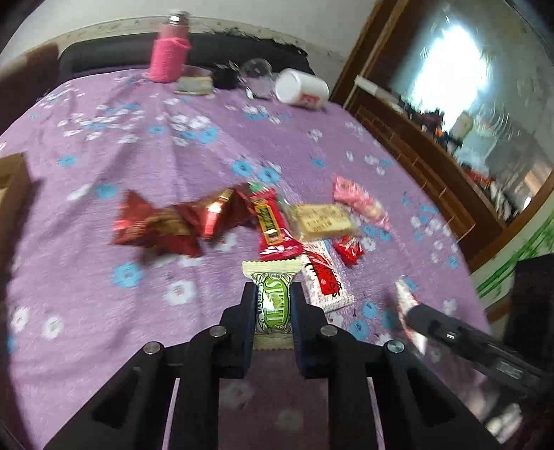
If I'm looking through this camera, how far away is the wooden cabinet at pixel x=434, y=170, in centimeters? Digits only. 74.9
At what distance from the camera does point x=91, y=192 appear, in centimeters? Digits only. 14.3
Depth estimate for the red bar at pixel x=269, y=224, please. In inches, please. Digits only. 6.9
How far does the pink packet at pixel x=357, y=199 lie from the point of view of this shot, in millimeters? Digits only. 249
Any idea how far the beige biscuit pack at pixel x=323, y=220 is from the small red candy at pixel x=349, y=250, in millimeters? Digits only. 38
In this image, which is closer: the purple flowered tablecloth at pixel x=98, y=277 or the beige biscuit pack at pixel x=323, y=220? purple flowered tablecloth
